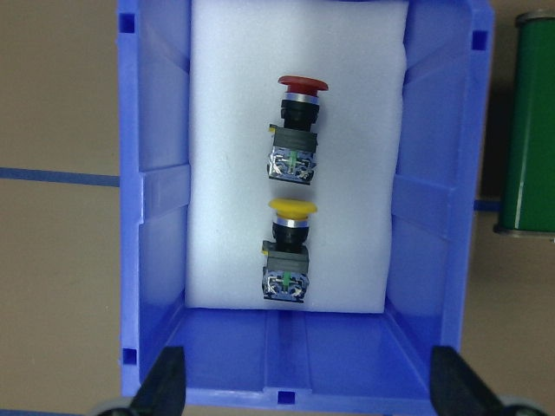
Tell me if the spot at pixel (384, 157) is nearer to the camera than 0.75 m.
yep

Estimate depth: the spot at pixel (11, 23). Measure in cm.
34.5 cm

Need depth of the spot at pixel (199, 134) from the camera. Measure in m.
0.338 m

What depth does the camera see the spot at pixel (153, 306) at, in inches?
10.8 in

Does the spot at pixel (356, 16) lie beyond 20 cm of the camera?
yep

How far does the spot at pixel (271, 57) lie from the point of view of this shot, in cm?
32.8 cm

